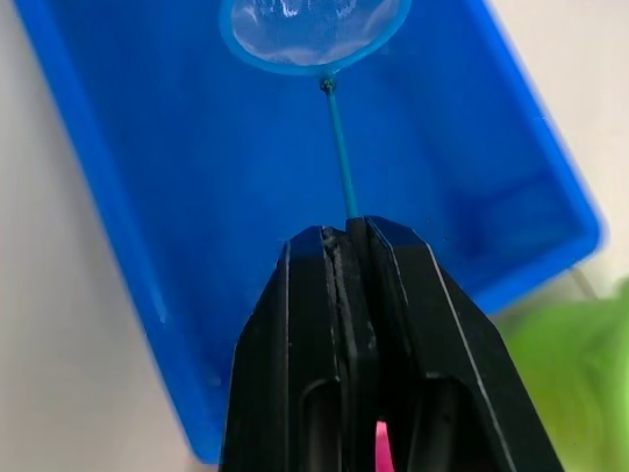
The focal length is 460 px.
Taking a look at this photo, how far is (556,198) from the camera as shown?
20.0cm

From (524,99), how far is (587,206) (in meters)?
0.054

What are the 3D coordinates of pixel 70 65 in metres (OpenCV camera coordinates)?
(-0.088, -0.061, 0.159)

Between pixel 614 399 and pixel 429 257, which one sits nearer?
pixel 429 257

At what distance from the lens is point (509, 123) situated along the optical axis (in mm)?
207

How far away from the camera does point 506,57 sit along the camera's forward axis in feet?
0.660

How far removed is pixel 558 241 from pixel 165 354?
0.170m

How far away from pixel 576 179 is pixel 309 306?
18.0 centimetres

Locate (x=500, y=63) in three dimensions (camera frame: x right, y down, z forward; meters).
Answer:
(0.084, -0.078, 0.201)

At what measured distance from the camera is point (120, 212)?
15.1 cm

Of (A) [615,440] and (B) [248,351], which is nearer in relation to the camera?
(B) [248,351]

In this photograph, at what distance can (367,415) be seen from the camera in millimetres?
63

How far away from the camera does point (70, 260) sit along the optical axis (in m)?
0.192

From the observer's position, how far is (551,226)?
20.6 centimetres

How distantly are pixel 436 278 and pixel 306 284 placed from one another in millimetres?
19

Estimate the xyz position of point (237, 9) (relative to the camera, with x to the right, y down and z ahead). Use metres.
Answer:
(-0.030, -0.088, 0.174)

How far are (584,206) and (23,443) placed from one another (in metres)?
0.248

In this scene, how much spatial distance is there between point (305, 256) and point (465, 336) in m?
0.026

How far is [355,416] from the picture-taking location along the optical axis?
2.45 inches

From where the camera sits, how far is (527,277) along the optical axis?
7.35 inches

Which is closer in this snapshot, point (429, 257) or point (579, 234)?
point (429, 257)
